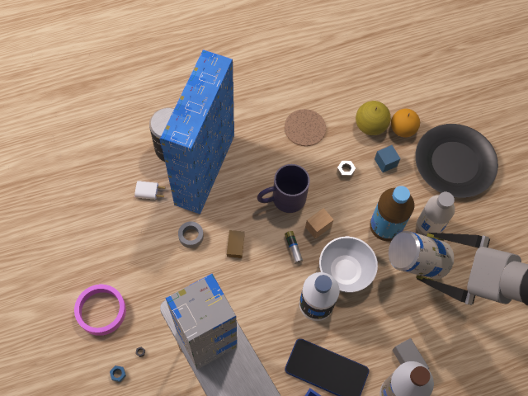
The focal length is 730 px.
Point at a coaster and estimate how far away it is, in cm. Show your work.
Location: (304, 127)
Endpoints: (285, 127), (325, 127)
Span in the image = 325 - 285 = 40 px
Real span ~ 8.7 cm
Depth = focal length * real span / span in the image = 730 * 8.7 / 40 = 158.8 cm
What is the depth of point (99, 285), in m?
1.397
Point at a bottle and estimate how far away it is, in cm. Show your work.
Location: (436, 214)
Endpoints: (424, 207), (448, 221)
Span in the image = sqrt((448 - 424)**2 + (221 - 207)**2) = 28 px
Real span ~ 5.3 cm
Depth = focal length * real span / span in the image = 730 * 5.3 / 28 = 138.2 cm
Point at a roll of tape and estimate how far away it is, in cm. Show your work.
Location: (91, 292)
Endpoints: (79, 323), (121, 296)
Span in the image = sqrt((121 - 79)**2 + (323 - 296)**2) = 50 px
Real span ~ 9.0 cm
Depth = focal length * real span / span in the image = 730 * 9.0 / 50 = 131.4 cm
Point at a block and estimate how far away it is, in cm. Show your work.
Location: (387, 158)
Endpoints: (377, 163), (397, 153)
Span in the image = sqrt((397 - 377)**2 + (163 - 153)**2) = 22 px
Real span ~ 4.6 cm
Depth = focal length * real span / span in the image = 730 * 4.6 / 22 = 152.6 cm
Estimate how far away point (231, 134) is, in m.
1.524
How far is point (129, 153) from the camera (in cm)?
154.1
